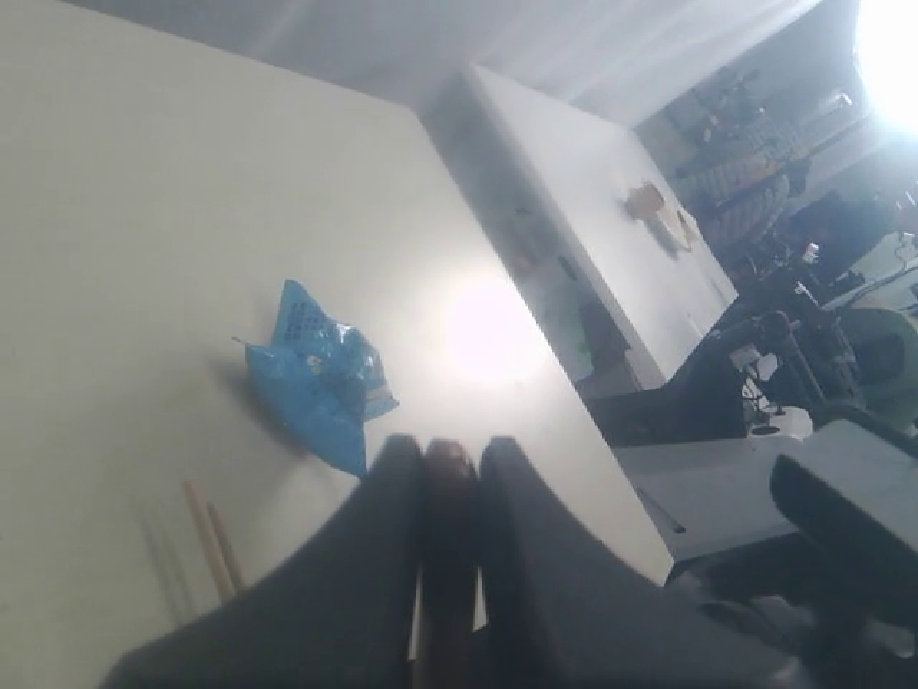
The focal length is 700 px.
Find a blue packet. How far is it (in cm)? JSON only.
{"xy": [317, 373], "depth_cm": 44.9}
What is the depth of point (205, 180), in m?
0.565
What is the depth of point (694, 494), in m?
1.730
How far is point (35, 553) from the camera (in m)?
0.331
